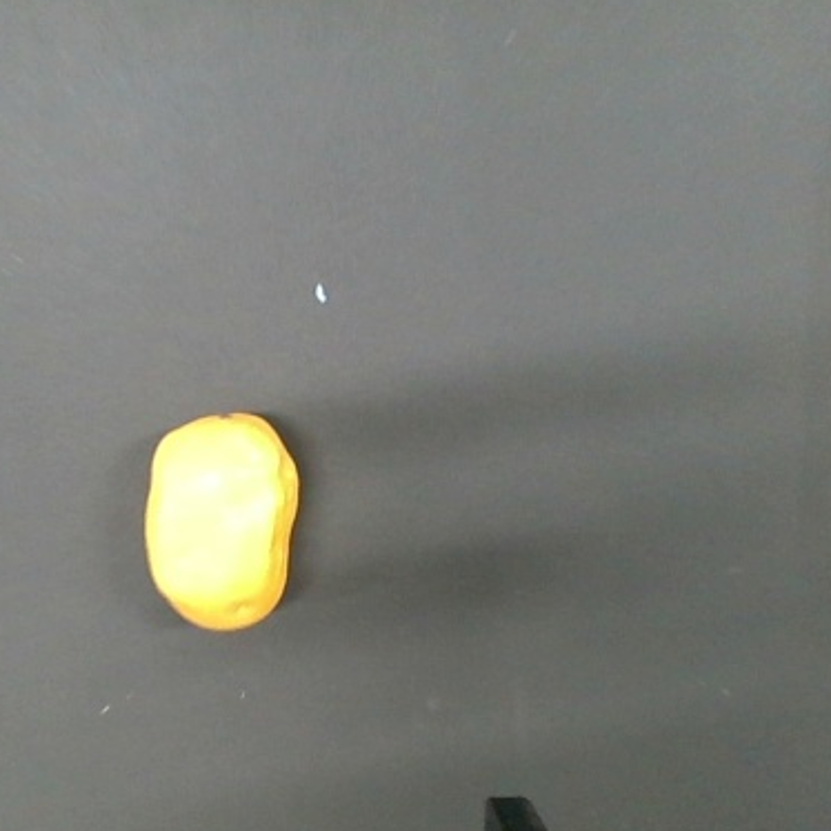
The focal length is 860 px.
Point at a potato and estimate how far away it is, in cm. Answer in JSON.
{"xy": [225, 525], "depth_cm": 34.1}
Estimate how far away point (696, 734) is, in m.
0.44
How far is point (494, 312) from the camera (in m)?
0.37
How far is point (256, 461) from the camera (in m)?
0.34
